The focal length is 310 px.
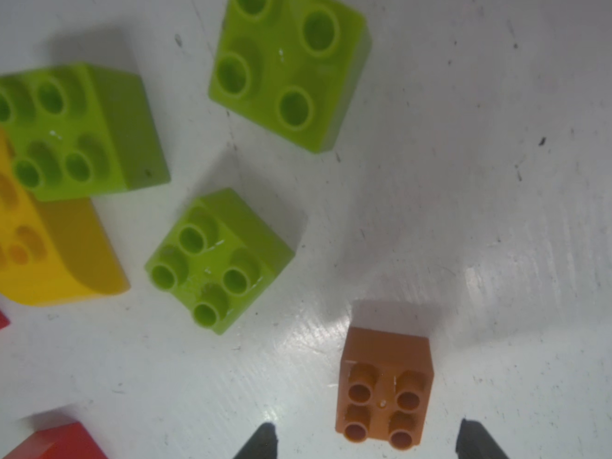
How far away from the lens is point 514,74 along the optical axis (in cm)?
8.3

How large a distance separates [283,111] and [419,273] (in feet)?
0.214

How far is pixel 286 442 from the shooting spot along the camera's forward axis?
139 millimetres

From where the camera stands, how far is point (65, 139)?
0.101 metres

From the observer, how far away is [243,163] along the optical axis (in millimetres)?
107

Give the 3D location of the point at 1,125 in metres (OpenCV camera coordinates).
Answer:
(-0.084, -0.026, 0.103)

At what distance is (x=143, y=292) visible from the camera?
0.132m

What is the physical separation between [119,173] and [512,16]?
0.116 metres

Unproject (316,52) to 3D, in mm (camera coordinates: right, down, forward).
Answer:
(3, -37, 75)

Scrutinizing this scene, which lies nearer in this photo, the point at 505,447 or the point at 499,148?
the point at 499,148

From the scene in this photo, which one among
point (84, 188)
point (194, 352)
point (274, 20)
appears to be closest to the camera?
point (274, 20)

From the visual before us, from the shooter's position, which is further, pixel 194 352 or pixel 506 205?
pixel 194 352

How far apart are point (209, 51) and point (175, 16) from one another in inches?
0.50

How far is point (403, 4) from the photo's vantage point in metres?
0.085

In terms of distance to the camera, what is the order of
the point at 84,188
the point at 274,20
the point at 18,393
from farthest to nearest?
1. the point at 18,393
2. the point at 84,188
3. the point at 274,20

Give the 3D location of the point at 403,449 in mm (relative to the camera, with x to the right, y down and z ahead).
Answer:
(34, 72, 101)

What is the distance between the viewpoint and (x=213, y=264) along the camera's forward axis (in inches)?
3.93

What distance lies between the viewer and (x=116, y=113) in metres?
0.100

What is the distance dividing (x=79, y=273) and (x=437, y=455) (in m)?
0.154

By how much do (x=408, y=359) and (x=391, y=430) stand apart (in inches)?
0.95

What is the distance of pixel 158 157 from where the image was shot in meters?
0.111

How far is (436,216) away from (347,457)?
111 millimetres
